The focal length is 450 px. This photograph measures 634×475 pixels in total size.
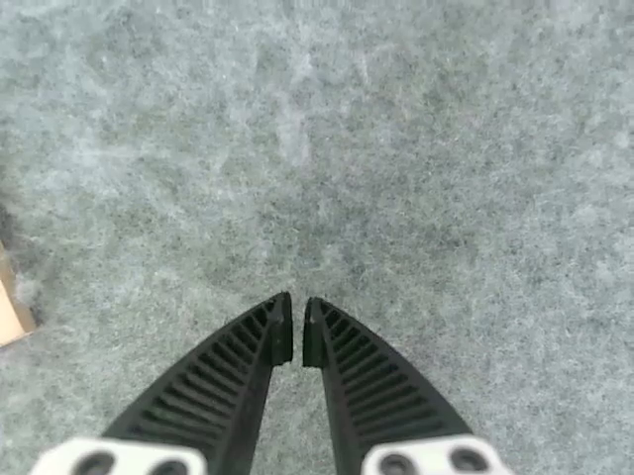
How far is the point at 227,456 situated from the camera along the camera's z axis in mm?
80

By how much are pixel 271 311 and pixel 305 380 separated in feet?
0.141

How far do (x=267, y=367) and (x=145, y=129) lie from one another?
0.313 feet

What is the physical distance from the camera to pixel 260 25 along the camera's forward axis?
162 mm

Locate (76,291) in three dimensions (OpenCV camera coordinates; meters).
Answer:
(-0.085, 0.018, 0.153)

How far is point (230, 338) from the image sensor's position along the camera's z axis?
0.368ft

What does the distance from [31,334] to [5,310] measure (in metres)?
0.013

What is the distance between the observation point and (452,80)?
16.8cm

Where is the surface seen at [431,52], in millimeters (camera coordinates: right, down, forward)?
(39, -69, 167)

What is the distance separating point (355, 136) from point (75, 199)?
0.328 ft

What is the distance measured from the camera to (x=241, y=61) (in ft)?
0.527

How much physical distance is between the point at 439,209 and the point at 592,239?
0.061 m

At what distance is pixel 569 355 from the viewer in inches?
6.61

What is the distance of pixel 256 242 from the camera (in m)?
0.159

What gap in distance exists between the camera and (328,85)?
0.163 m

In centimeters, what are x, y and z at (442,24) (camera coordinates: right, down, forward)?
(4.3, -8.0, 16.8)

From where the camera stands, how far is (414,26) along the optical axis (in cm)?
16.7

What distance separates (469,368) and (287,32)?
13.9 cm
